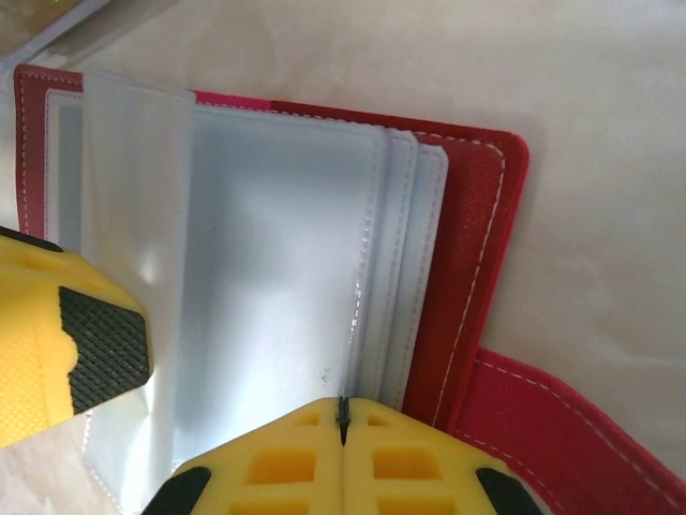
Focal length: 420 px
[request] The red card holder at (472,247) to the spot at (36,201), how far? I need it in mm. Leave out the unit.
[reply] 152
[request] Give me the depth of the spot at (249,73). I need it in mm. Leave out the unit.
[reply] 106
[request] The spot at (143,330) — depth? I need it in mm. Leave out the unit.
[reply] 84
